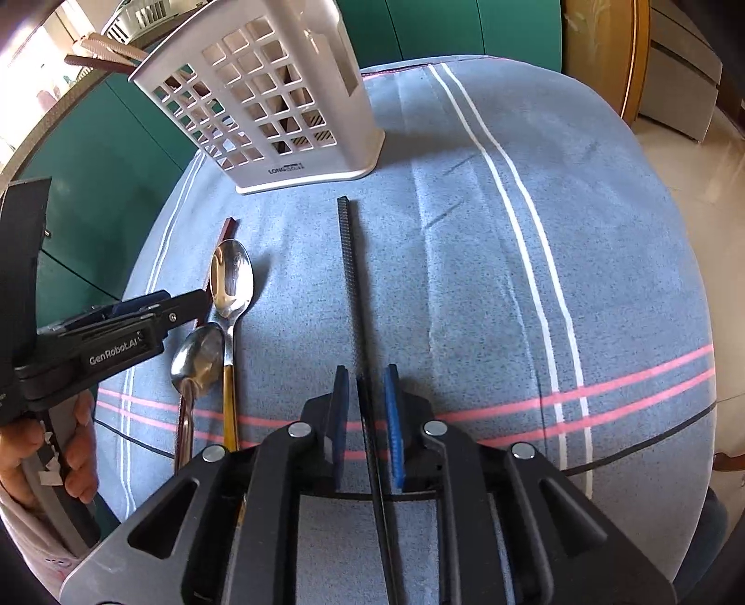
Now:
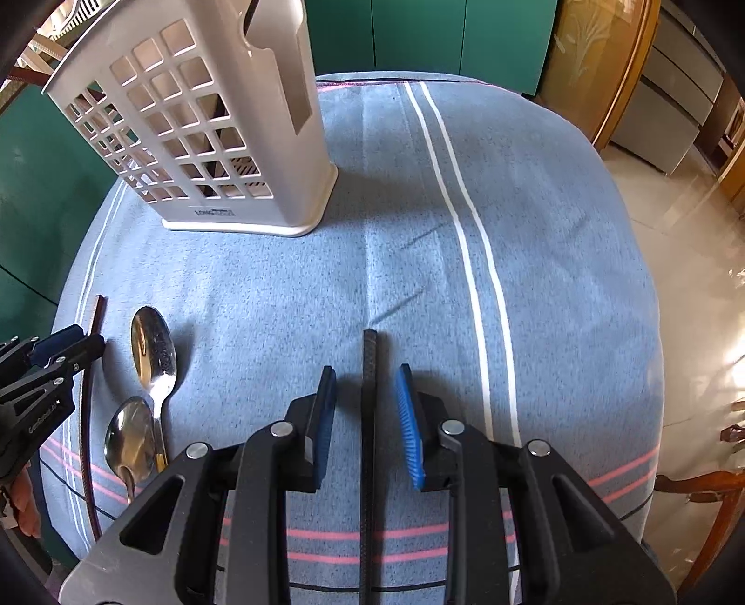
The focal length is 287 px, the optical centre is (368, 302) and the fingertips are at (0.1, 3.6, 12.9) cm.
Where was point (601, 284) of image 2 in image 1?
[619, 192]
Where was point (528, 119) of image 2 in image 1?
[535, 79]
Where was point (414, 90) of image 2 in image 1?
[438, 69]
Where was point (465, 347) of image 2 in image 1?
[505, 239]
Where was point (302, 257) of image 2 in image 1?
[363, 191]
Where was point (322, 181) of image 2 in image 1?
[373, 137]
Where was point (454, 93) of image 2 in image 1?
[471, 67]
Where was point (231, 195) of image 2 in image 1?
[302, 148]
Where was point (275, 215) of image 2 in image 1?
[339, 162]
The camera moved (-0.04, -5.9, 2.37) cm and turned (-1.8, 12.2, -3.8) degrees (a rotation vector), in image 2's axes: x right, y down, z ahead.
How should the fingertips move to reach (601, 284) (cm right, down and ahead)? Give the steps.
Match in image 1: (619, 192)
Lens distortion: too large to triangulate
Depth ≈ 13.9 cm
Right of the camera ≈ 15.0 cm
Down from the camera ≈ -1.1 cm
Offset = (right, down, depth) - fingertips = (15.0, -1.1, 13.9) - (0.1, 3.6, 12.9) = (14.9, -4.7, 1.0) cm
Between the fingers? no
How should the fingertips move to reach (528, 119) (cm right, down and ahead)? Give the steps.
Match in image 1: (535, 79)
Lens distortion: too large to triangulate
Depth ≈ 19.2 cm
Right of the camera ≈ 14.6 cm
Down from the camera ≈ -16.7 cm
Offset = (right, down, depth) - fingertips = (14.6, -16.7, 19.2) - (0.1, 3.6, 12.9) = (14.5, -20.3, 6.3) cm
Between the fingers? no
